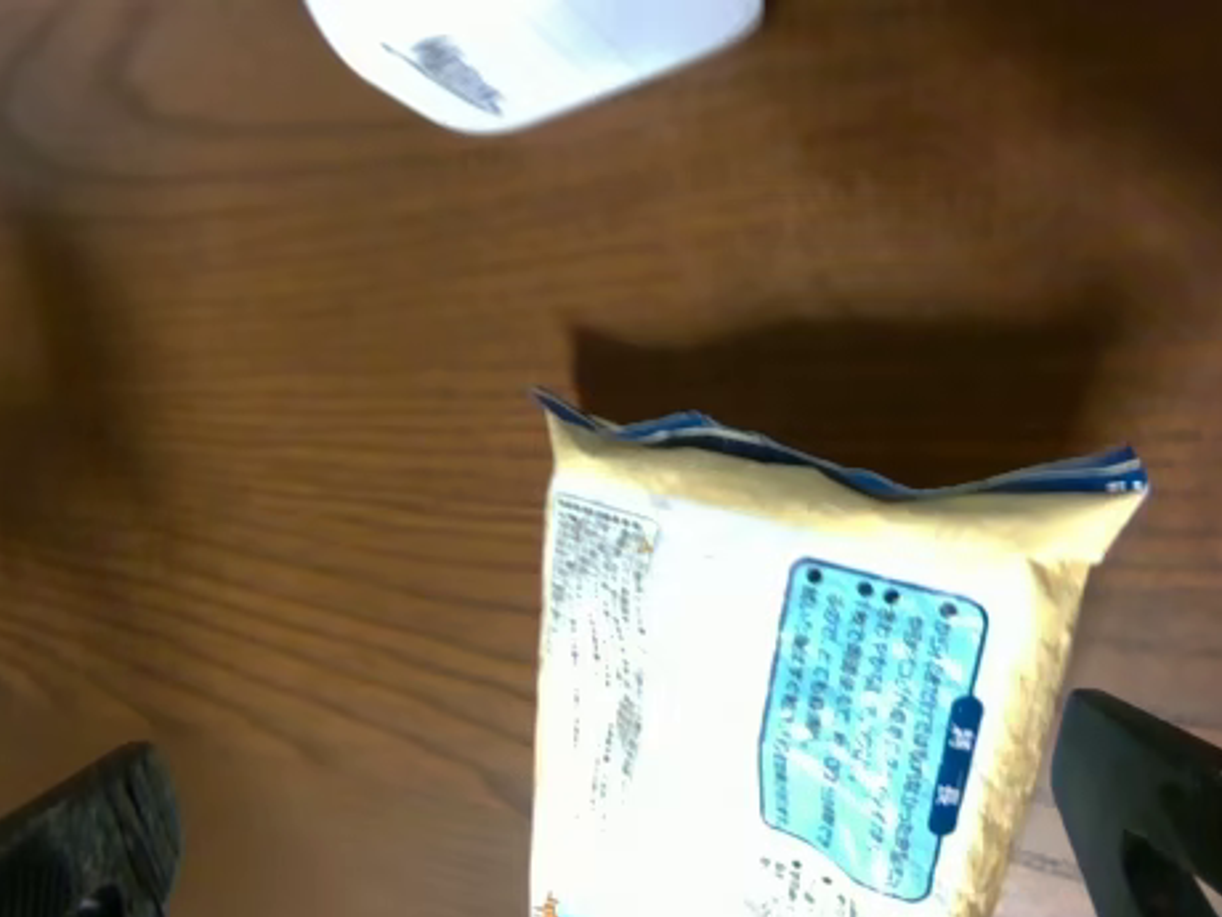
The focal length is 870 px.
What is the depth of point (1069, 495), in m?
0.134
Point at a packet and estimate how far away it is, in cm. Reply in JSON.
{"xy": [811, 612], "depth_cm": 15.2}
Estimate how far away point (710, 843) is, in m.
0.177
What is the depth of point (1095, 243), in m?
0.166
